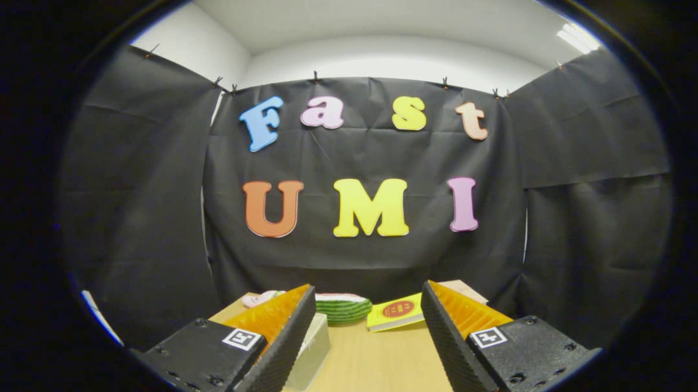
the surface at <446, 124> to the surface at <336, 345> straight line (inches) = 49.0
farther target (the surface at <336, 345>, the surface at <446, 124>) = surface at <446, 124>
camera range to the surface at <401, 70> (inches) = 41.5
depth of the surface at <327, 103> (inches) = 40.4
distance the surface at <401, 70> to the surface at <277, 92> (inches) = 30.8
